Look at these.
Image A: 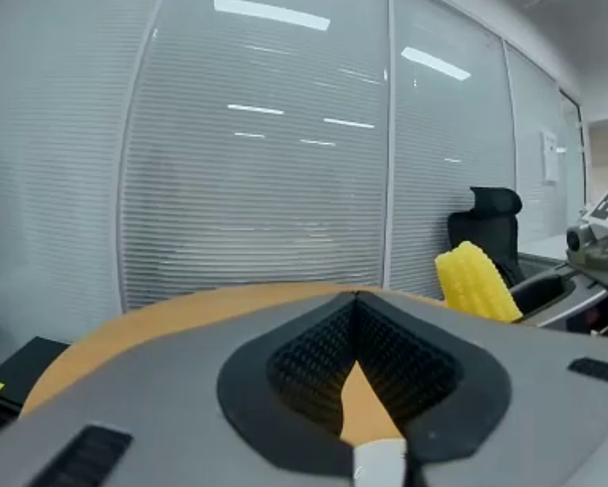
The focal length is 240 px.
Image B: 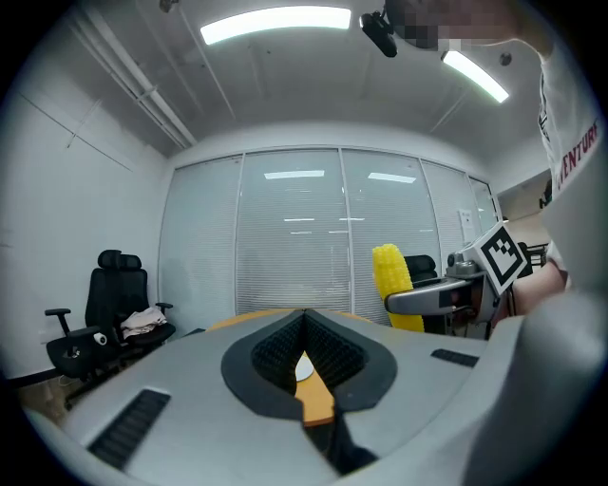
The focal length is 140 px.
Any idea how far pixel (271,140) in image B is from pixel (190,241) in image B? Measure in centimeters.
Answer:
143.1cm
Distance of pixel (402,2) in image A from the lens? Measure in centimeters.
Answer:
76.7cm
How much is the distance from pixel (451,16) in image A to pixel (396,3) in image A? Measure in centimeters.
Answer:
45.2cm
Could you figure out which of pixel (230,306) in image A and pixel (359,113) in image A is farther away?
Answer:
Pixel (359,113) in image A
